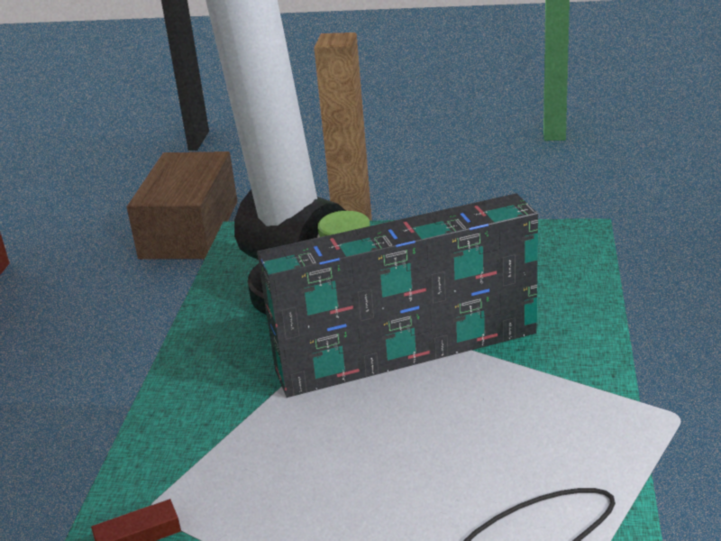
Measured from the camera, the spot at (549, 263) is 1.5 m away.
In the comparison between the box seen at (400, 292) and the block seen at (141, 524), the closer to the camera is the block.
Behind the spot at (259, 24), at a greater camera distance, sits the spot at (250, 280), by 0.2 m.
